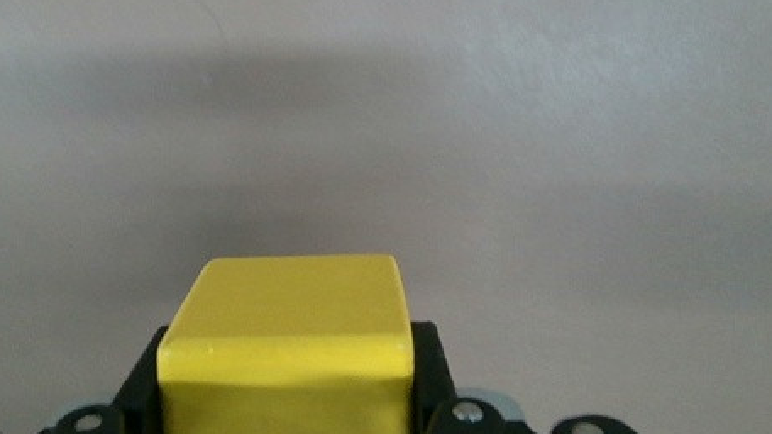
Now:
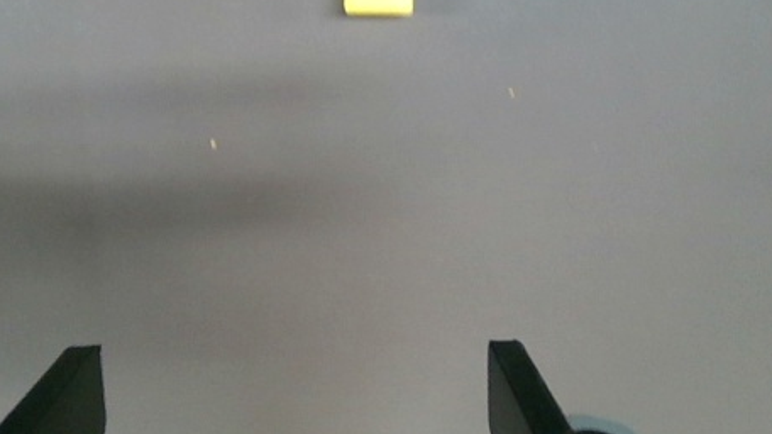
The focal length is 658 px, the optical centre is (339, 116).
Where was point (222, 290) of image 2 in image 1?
out of view
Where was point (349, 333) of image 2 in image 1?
out of view
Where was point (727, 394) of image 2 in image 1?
out of view
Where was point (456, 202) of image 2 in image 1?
out of view
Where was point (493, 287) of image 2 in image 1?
out of view
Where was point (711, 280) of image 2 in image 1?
out of view
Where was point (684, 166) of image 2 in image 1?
out of view
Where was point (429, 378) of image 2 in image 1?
out of view
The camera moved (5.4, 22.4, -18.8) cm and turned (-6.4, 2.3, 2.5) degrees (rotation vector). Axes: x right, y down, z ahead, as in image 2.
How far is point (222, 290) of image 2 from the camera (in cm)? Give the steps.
Match in image 1: out of view, so can't triangulate
Depth: about 56.7 cm
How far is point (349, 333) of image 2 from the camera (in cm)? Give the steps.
Match in image 1: out of view, so can't triangulate
Depth: about 56.9 cm
